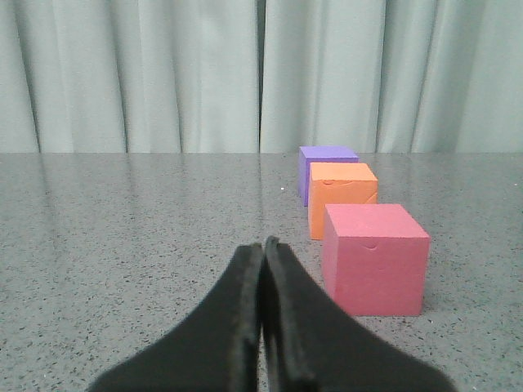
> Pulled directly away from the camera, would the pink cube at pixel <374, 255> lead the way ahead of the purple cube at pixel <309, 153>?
no
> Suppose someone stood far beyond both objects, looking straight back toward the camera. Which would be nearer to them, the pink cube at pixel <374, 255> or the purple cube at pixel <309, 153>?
the purple cube
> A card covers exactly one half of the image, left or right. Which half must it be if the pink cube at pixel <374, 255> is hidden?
right
